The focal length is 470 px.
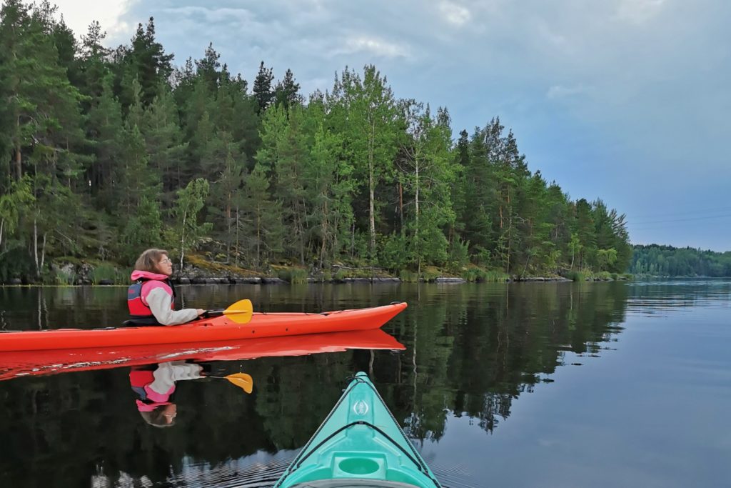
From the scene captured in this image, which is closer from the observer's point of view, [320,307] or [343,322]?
[343,322]

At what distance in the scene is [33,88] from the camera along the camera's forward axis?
22.8 m

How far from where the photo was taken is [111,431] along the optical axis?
389 centimetres

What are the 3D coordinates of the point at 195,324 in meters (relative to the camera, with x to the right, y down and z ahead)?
(-2.75, 1.31, 7.61)

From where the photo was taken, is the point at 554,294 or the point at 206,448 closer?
the point at 206,448

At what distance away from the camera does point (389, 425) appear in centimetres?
290

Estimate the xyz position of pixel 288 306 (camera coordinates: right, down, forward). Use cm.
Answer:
(-228, 184, 1394)

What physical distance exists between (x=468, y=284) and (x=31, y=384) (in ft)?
97.1

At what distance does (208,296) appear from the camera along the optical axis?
17734mm

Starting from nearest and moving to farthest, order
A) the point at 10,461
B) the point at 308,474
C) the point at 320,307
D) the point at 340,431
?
the point at 308,474 → the point at 340,431 → the point at 10,461 → the point at 320,307

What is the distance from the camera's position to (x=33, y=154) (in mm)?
23172

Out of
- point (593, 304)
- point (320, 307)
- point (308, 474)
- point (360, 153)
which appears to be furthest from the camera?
point (360, 153)

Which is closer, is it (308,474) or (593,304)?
(308,474)

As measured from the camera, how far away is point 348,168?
34156mm

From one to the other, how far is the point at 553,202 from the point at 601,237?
2155 centimetres

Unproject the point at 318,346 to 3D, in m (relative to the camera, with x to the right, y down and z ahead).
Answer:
(-0.80, 1.72, 7.90)

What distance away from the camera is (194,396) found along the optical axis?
4859mm

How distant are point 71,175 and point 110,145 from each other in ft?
18.9

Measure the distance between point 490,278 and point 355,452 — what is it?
3924 centimetres

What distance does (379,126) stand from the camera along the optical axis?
35.6 m

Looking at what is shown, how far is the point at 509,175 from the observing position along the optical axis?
49.8m

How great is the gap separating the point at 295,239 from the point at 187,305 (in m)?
19.6

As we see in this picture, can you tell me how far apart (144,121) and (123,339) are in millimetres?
31997
